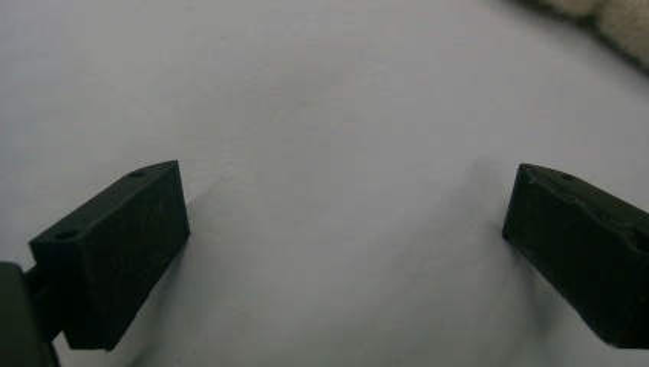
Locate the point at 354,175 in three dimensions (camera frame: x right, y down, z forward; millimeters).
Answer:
(10, -3, 107)

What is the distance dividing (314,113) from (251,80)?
0.089ft

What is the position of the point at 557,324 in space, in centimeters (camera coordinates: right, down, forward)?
(6.4, 3.9, 9.1)

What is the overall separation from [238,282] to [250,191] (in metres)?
0.027

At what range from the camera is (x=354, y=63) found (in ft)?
0.412

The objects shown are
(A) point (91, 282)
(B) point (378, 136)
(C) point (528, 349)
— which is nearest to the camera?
(A) point (91, 282)

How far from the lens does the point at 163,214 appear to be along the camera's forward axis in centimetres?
7.7

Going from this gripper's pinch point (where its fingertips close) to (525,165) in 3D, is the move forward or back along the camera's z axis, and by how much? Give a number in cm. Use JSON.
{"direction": "back", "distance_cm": 3.1}

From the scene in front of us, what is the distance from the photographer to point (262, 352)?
8.6cm

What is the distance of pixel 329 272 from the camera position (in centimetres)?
9.5

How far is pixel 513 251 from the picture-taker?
9.9cm

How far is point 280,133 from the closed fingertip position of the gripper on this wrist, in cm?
3.1

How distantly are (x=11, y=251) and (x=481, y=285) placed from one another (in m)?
0.136

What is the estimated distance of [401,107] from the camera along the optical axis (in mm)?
118

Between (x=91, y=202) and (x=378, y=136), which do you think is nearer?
(x=91, y=202)

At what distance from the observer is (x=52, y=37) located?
0.127 meters

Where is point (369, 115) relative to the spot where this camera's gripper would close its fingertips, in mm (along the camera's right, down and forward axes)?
(6, -26, 5)

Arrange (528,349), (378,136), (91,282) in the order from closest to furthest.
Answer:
(91,282) < (528,349) < (378,136)

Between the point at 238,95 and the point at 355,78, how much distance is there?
0.043m

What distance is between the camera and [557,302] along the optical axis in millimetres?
93

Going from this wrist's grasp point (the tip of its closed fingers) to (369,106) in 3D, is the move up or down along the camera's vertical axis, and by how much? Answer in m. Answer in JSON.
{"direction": "up", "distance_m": 0.029}

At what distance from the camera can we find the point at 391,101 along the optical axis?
11.9 cm

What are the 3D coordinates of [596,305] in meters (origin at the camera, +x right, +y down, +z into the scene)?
(0.051, 0.023, 0.062)

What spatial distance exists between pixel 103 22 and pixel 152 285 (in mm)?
115

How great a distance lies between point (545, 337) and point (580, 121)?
0.253 ft

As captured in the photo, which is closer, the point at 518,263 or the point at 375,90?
the point at 518,263

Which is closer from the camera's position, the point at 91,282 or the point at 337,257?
the point at 91,282
